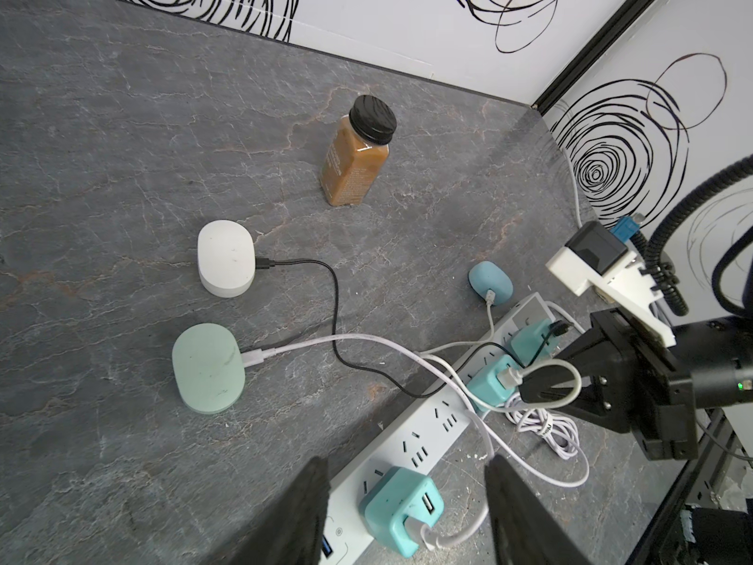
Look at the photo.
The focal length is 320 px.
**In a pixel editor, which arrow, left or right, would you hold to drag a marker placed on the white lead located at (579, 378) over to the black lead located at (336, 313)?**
left

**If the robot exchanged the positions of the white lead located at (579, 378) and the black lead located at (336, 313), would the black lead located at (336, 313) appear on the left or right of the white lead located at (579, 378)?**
right

